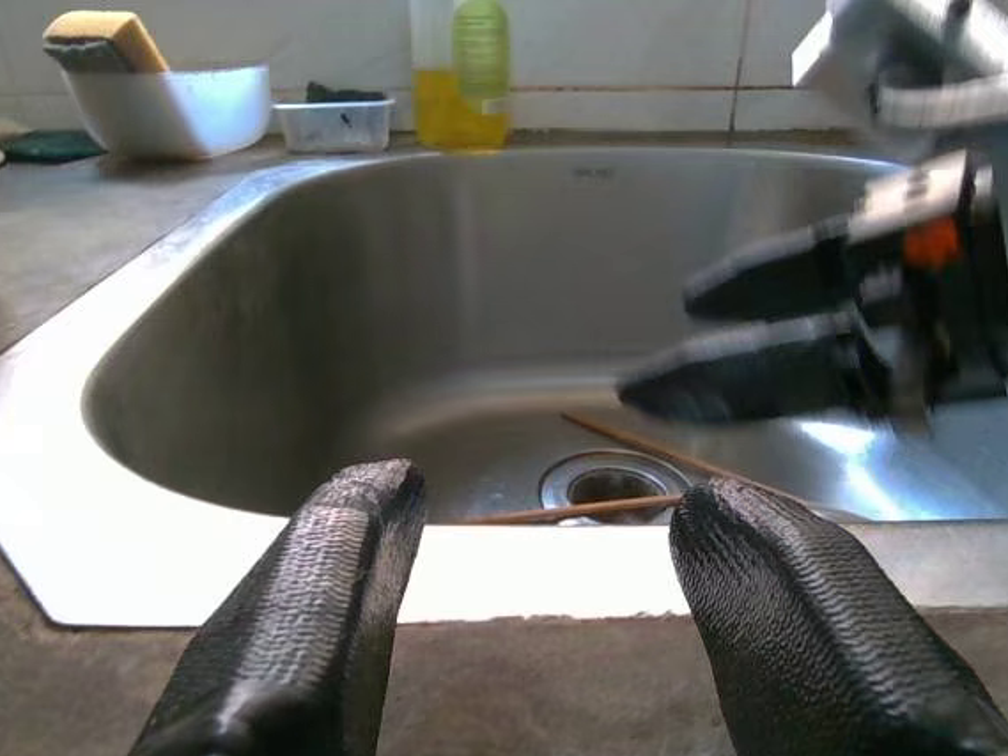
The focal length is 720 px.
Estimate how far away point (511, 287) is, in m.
0.55
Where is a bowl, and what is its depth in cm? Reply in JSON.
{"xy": [174, 114], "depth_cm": 45.1}
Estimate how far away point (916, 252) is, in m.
0.18
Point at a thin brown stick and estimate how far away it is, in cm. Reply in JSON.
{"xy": [596, 509], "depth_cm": 47.7}
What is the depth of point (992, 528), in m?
0.14
